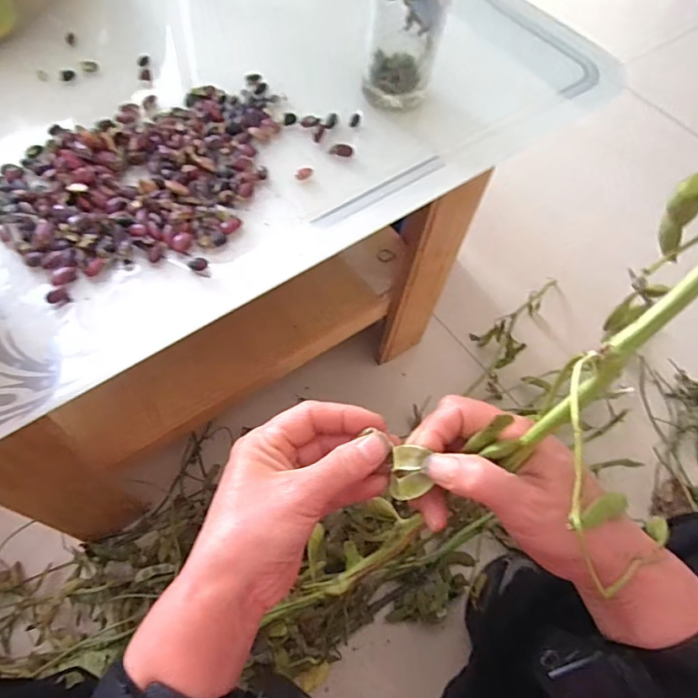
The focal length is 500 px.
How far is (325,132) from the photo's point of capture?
42.2 cm

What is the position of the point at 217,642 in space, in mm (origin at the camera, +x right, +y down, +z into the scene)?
(-61, 136, 216)

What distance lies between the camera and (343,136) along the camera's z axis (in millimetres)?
424

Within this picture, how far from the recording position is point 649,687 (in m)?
0.254

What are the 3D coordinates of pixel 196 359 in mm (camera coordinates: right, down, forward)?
(-200, 13, 639)

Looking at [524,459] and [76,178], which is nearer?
[524,459]

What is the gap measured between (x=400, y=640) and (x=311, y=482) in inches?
21.20

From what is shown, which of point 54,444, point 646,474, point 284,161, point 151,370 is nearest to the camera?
point 284,161

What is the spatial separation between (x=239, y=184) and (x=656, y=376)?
2.736 ft

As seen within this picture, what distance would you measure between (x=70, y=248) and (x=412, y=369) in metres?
0.632

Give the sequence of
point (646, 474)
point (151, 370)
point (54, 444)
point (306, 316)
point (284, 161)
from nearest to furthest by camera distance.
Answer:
point (284, 161) → point (54, 444) → point (151, 370) → point (306, 316) → point (646, 474)

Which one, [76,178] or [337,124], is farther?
[337,124]

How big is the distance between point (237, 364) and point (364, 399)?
274mm

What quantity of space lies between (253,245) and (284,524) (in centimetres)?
20.6

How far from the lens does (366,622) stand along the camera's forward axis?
0.675 m

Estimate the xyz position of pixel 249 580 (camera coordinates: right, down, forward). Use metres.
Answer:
(-0.047, 0.110, 0.226)

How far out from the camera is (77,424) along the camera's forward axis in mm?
537

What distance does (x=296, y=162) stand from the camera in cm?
40.2

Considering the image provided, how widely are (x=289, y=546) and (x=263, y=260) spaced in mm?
204

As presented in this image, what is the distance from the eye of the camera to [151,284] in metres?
0.338

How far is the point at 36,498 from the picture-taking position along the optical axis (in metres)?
0.476

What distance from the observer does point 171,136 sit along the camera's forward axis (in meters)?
0.394

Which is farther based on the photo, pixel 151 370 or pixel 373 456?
pixel 151 370
